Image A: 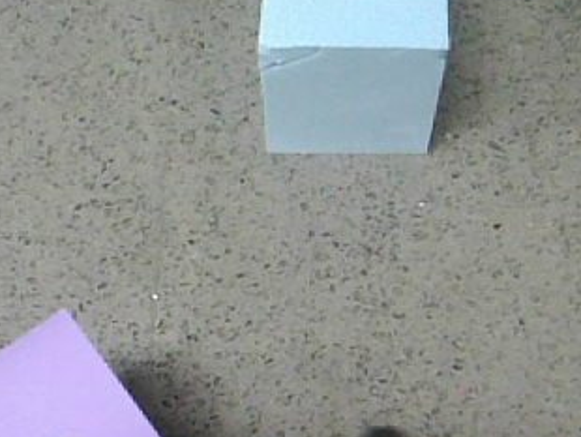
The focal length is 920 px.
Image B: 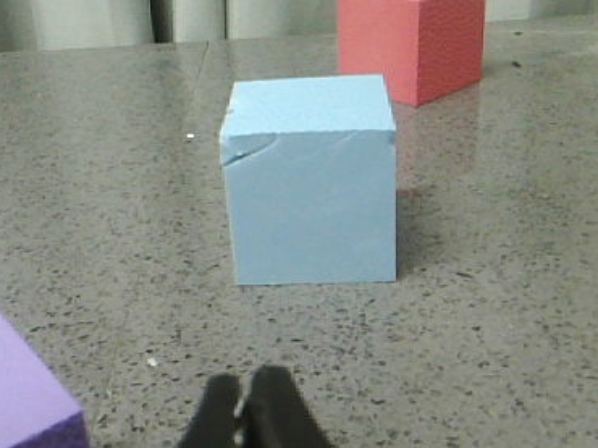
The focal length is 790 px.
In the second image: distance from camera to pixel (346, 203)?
approximately 11.1 inches
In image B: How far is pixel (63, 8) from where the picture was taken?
approximately 23.9 inches
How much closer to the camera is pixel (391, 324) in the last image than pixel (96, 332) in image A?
1.7 inches
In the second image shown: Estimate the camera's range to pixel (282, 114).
approximately 11.3 inches
